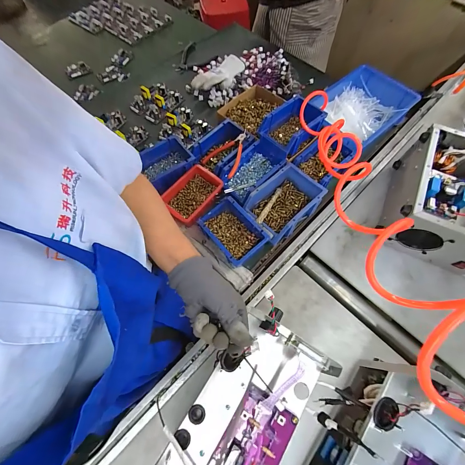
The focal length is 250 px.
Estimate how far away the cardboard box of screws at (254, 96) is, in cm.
76.9
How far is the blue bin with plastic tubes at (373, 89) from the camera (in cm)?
75.9
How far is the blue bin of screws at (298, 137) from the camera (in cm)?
66.9
